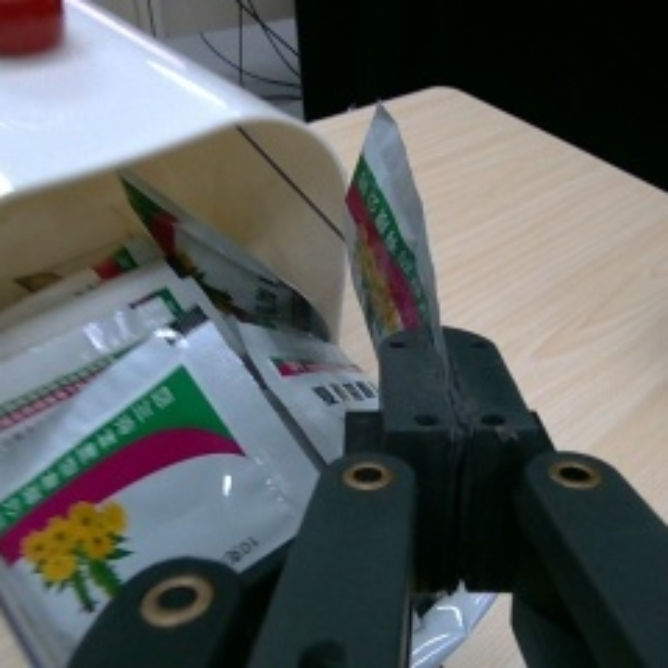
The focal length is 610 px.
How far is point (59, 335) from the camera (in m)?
0.170
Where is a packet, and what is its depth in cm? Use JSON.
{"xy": [165, 474], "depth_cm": 13.0}
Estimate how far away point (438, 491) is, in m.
0.082
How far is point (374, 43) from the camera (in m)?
1.421
